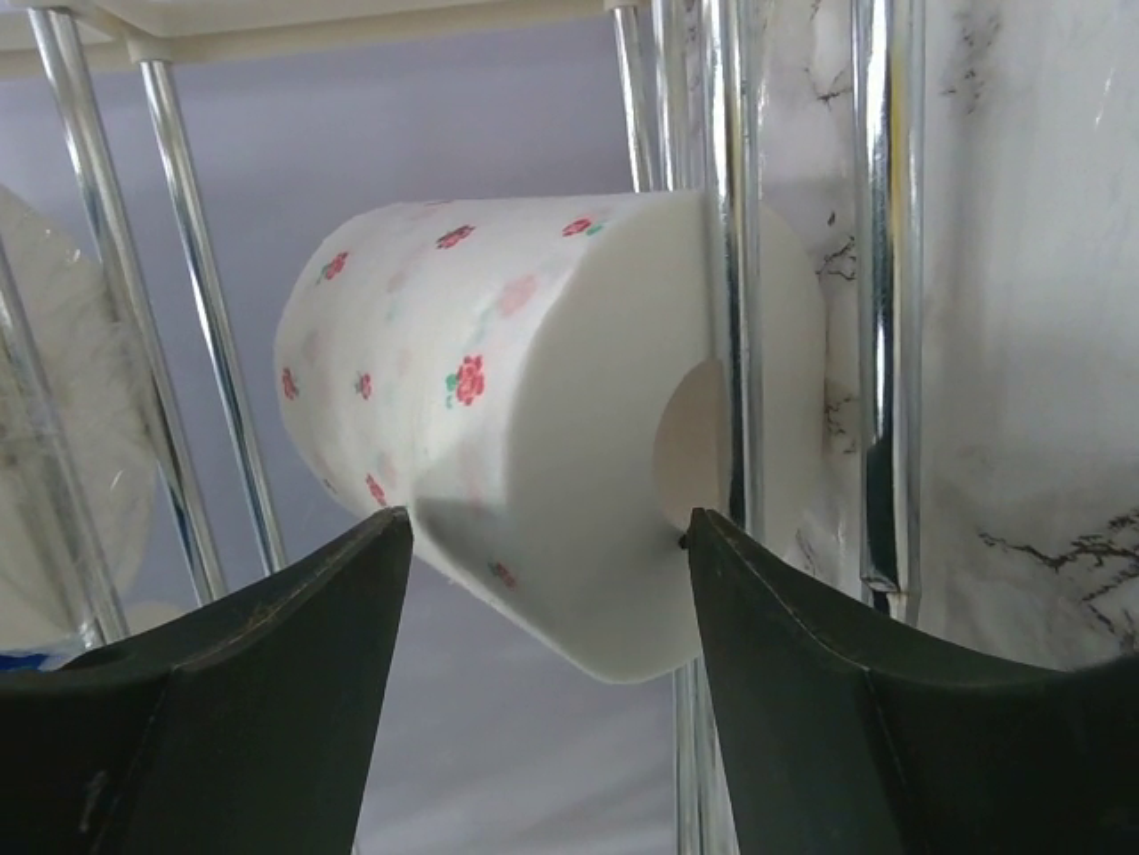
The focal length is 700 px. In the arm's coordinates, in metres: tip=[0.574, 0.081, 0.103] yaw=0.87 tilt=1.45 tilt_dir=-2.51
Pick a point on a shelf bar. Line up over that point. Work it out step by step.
Shelf bar: pixel (57, 34)
Going straight down, the gripper lands at: (544, 523)
Gap right in the image ≈ -0.109 m
Gap up in the image ≈ 0.082 m
Image right, in the arm's axes = (cos(yaw), sin(yaw)) = (cos(0.87), sin(0.87)) = (0.645, 0.764)
Image up, in the arm's axes = (-sin(yaw), cos(yaw)) = (-0.764, 0.645)
Move = gap right · image right + gap up · image up = -0.109 · (0.645, 0.764) + 0.082 · (-0.764, 0.645) = (-0.133, -0.030) m
Target = tip + move = (0.574, 0.081) + (-0.133, -0.030) = (0.441, 0.051) m
Distance to move = √((-0.133)² + (-0.030)²) = 0.136 m
Already lined up (within 0.02 m)? 0.136 ≥ 0.02, so no
